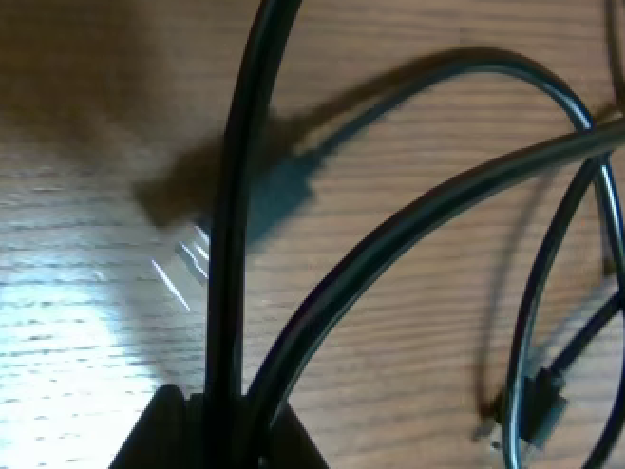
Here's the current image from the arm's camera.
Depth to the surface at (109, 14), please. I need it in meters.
About 0.124 meters
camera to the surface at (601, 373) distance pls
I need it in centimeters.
About 22.7 centimeters
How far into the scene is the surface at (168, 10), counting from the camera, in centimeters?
About 12.9 centimeters
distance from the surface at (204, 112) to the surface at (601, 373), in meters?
About 0.167 meters
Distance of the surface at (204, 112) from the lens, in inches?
About 5.5 inches
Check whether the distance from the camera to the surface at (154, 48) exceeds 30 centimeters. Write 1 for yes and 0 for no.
0
